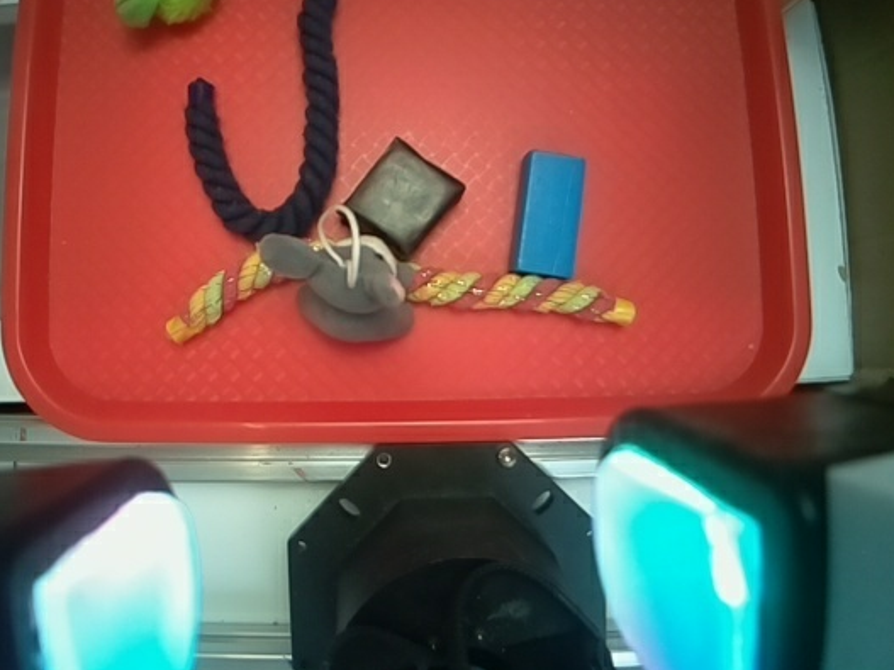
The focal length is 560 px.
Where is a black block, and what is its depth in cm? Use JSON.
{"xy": [402, 190], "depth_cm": 26.3}
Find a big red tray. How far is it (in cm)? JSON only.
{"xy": [73, 372], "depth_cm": 28.2}
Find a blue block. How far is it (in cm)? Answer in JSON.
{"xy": [548, 211], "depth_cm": 27.1}
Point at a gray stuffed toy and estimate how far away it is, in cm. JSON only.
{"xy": [343, 289], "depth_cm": 24.0}
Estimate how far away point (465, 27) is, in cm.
29.4
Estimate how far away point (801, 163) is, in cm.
29.6
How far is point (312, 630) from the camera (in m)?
0.26
